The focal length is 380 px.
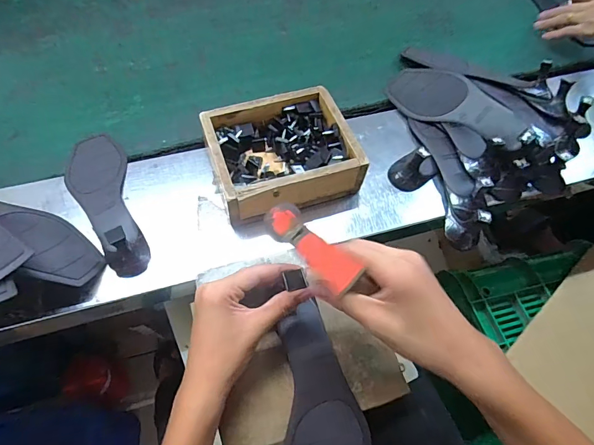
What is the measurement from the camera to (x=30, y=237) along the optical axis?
1.254 feet

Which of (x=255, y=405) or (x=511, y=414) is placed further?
(x=255, y=405)

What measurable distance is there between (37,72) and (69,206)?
0.358 metres

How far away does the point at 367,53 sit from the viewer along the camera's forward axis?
71.9cm

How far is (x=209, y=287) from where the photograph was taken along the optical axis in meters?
0.323

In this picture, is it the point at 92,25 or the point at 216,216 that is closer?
the point at 216,216

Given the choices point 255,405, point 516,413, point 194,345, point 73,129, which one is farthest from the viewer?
point 73,129

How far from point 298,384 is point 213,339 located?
0.104 metres

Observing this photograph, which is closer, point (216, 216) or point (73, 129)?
point (216, 216)

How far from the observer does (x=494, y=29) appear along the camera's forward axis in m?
0.731

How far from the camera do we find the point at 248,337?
32.5 centimetres

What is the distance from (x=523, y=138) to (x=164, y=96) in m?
0.532

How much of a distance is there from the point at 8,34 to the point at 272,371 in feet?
2.748

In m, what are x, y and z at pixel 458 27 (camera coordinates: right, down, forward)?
(0.305, -0.369, 0.740)

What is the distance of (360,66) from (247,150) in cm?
32.1

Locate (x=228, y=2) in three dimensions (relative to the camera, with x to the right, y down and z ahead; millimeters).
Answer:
(-137, -436, 746)

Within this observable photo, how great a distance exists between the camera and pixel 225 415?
352 millimetres

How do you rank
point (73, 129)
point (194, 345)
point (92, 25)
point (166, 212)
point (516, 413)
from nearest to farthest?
point (516, 413)
point (194, 345)
point (166, 212)
point (73, 129)
point (92, 25)

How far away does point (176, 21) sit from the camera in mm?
700

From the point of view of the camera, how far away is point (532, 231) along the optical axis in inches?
43.45

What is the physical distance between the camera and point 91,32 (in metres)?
0.704

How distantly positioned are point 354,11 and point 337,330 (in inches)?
25.80

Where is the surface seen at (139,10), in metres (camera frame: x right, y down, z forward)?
(-0.309, -0.414, 0.725)
